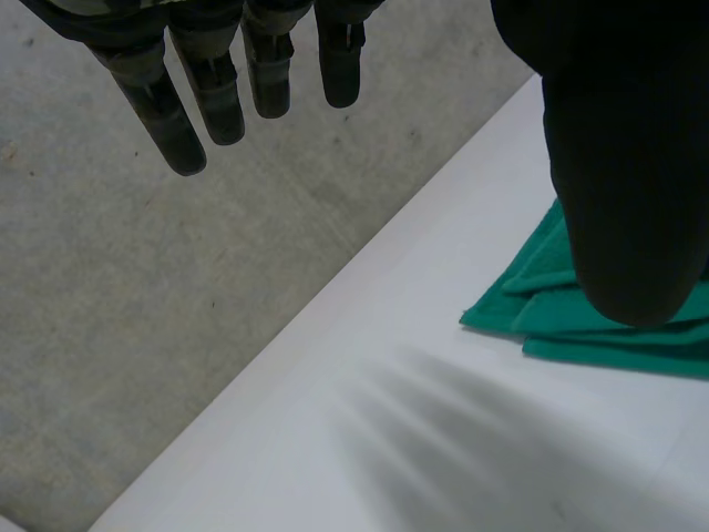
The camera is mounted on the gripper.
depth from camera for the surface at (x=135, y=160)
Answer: Approximately 58.4 centimetres.
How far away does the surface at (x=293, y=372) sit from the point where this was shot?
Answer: Approximately 51.5 centimetres.
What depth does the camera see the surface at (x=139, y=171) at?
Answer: Approximately 58.6 centimetres.
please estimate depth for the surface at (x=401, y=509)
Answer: Approximately 25.4 centimetres.
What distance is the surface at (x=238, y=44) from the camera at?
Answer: Approximately 62.2 centimetres.
